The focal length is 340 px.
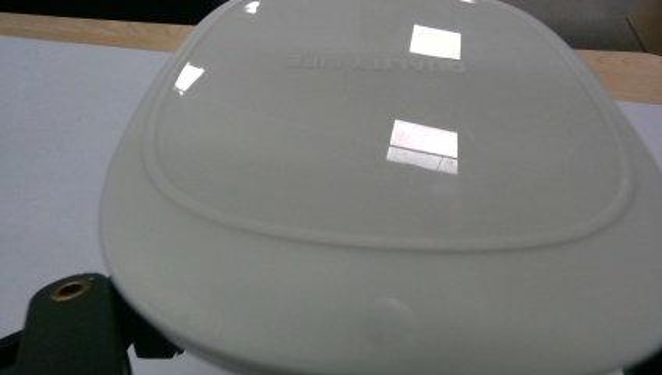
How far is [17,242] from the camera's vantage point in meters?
0.18

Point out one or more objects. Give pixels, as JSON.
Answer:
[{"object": "lid", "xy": [375, 141]}]

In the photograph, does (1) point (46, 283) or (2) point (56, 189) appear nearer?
(1) point (46, 283)

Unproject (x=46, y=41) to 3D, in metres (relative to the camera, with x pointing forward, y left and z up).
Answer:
(0.324, 0.273, 0.140)

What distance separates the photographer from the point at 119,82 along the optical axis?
27.4 cm

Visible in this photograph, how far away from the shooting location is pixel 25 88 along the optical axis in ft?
0.90

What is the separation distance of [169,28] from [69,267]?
11.00 inches

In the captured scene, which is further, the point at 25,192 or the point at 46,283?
the point at 25,192

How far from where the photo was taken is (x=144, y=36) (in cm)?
34.5

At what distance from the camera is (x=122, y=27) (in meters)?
0.36

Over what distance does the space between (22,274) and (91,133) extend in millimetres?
104

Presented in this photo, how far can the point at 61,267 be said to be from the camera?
6.68 inches

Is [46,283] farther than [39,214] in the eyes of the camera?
No

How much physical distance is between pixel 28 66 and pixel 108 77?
83mm

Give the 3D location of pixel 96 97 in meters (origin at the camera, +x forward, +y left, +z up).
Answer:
(0.260, 0.181, 0.069)

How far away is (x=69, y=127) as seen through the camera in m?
0.24

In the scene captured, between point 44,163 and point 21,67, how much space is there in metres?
0.14

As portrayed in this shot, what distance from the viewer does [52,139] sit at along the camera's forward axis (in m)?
0.23
